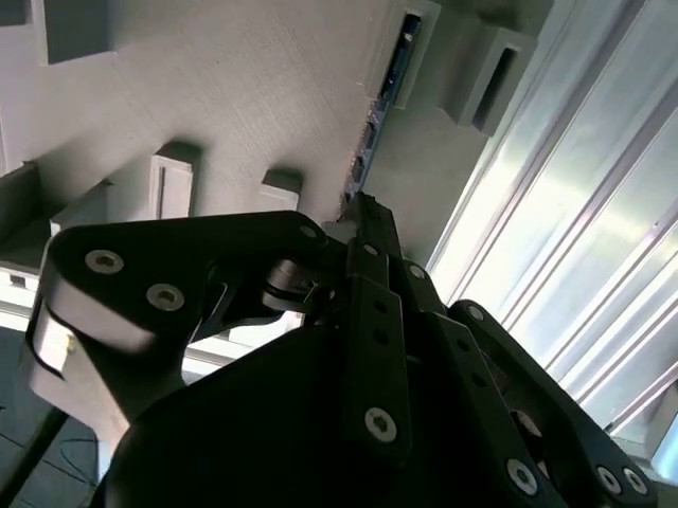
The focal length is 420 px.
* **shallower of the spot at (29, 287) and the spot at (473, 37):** spot at (473, 37)
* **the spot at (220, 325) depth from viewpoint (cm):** 10.5
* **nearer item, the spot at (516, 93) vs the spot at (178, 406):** spot at (178, 406)
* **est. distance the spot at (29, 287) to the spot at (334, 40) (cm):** 21.9
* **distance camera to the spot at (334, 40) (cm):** 16.2
